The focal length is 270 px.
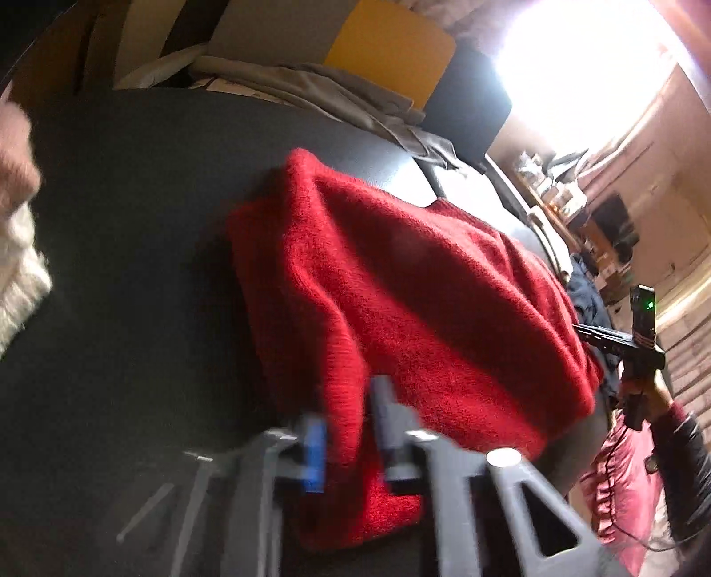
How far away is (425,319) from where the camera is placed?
0.148 m

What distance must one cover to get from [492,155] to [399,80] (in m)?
0.815

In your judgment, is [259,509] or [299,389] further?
[299,389]

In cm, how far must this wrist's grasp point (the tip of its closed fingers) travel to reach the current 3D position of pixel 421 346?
4.0

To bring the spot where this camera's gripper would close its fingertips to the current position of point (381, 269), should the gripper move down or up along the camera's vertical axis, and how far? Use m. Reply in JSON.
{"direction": "up", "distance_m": 0.056}

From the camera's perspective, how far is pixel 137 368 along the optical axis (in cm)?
10.2

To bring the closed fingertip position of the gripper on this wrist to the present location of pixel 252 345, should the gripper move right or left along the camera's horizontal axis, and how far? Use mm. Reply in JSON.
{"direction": "left", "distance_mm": 52}

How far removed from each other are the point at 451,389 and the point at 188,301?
0.150 meters

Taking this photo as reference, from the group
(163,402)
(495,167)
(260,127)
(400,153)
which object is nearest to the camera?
(163,402)

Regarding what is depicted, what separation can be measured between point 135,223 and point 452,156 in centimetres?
89.5

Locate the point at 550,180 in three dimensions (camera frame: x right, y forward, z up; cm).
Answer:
(110.3, 107.8, 70.1)

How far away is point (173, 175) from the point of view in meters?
0.166

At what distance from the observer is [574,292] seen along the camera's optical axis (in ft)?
1.548

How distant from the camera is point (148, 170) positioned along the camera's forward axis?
0.157 m

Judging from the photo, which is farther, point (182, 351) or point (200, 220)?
point (200, 220)

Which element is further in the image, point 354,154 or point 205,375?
point 354,154

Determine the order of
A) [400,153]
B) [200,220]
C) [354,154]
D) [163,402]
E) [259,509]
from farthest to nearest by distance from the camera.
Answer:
[400,153] > [354,154] > [200,220] > [163,402] > [259,509]

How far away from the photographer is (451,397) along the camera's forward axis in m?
0.130

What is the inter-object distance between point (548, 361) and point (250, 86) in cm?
75.3

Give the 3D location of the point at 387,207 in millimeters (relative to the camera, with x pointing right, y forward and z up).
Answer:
(22, 156, 60)

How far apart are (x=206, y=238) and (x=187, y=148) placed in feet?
0.398

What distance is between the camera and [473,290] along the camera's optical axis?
14.7 centimetres

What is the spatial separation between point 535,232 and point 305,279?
2.468 ft

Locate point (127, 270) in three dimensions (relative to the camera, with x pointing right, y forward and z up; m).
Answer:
(-0.131, 0.119, 0.022)

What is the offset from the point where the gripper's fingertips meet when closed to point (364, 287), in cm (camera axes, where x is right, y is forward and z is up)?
(0.7, 1.1, 4.5)

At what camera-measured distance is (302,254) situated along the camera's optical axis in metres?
0.128

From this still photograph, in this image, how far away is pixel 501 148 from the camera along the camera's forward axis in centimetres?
114.1
